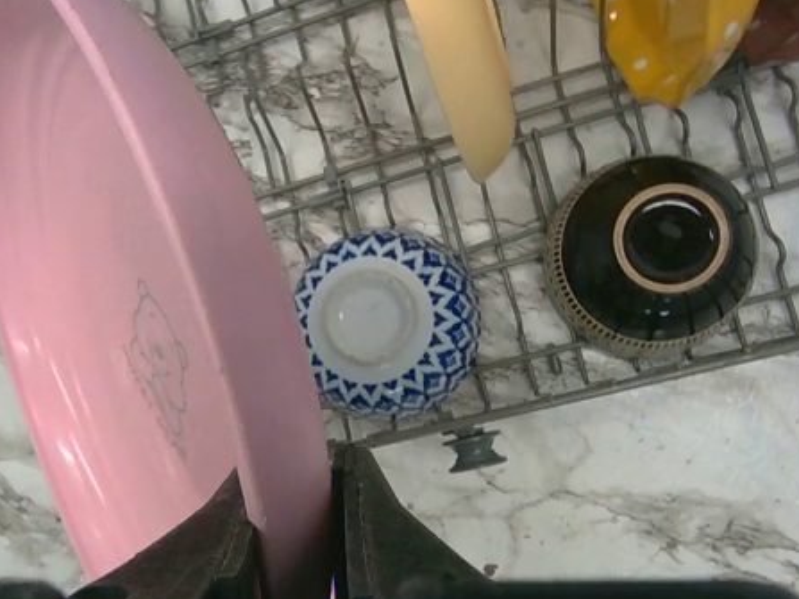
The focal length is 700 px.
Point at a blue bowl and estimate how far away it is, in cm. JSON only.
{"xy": [386, 304], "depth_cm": 37.2}
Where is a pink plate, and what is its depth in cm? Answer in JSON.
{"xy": [136, 286], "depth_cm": 18.8}
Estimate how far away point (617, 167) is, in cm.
36.6
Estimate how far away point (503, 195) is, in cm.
42.5
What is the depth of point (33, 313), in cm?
24.8
